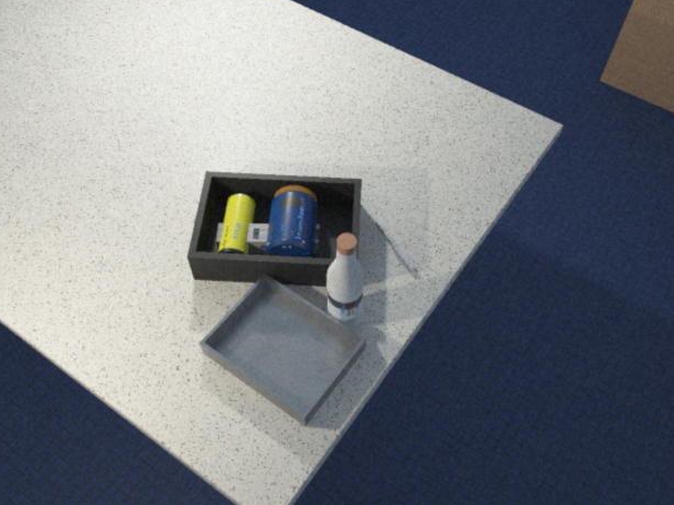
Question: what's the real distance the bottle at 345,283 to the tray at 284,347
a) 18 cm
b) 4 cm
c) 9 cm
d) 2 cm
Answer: a) 18 cm

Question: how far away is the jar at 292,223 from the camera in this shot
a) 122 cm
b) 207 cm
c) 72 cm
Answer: a) 122 cm

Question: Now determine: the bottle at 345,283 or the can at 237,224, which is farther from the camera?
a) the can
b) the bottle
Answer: a) the can

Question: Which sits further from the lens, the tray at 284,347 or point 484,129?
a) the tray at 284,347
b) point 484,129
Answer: b) point 484,129

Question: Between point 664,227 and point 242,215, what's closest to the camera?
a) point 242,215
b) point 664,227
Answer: a) point 242,215

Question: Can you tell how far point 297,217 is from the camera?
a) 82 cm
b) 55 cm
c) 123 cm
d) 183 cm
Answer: c) 123 cm

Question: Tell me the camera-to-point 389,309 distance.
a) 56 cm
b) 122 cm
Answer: b) 122 cm

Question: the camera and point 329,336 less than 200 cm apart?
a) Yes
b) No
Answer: a) Yes

